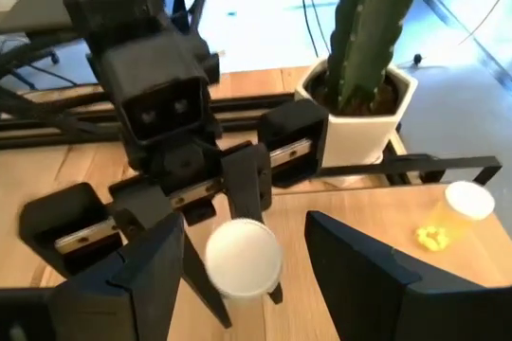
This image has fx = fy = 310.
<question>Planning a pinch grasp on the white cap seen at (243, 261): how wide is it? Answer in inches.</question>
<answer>1.0 in.</answer>
